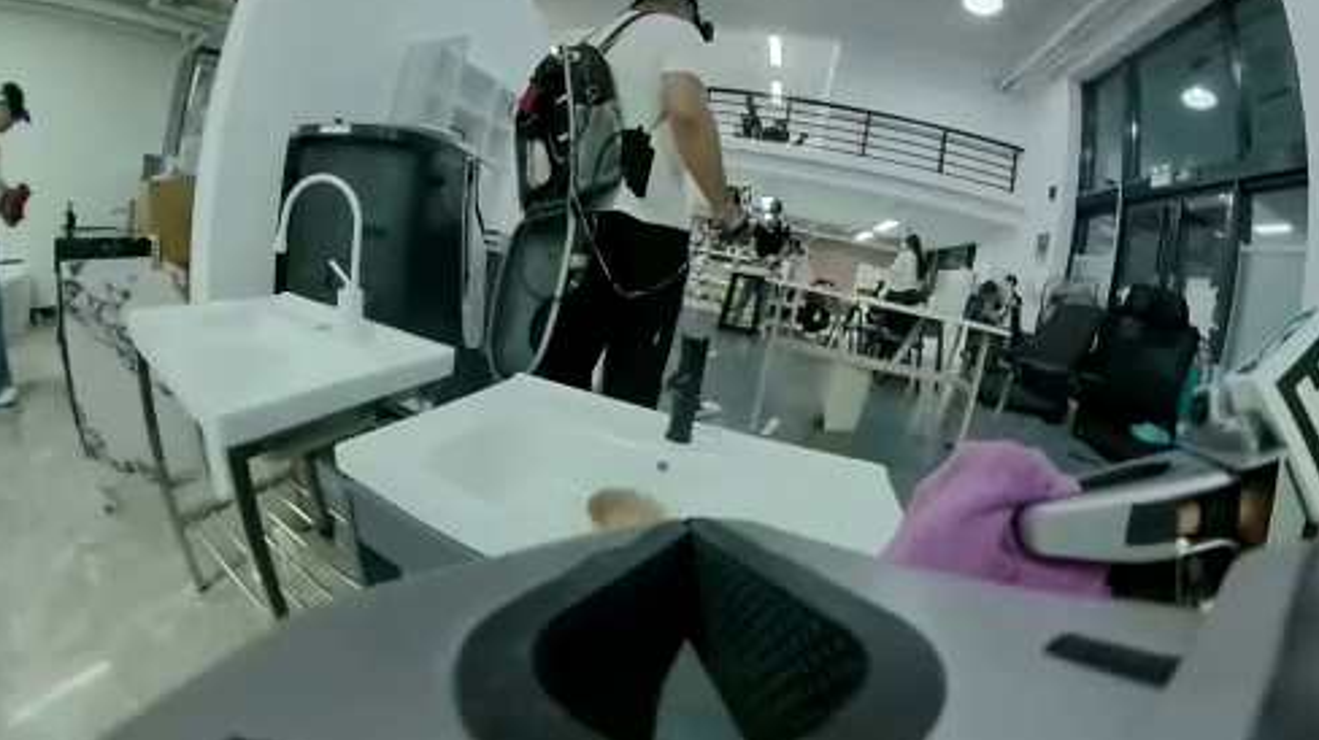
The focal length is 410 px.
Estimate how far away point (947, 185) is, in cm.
465.7
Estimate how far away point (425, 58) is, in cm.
178.7
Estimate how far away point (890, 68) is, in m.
4.677
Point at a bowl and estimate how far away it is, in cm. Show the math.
Location: (617, 509)
Edge pixels: (587, 509), (663, 509)
Size in the image = 663 - 587 = 76 px
True size ~ 8.8 cm
Distance from the camera = focal length * true size / size in the image = 410 * 8.8 / 76 = 47.5 cm
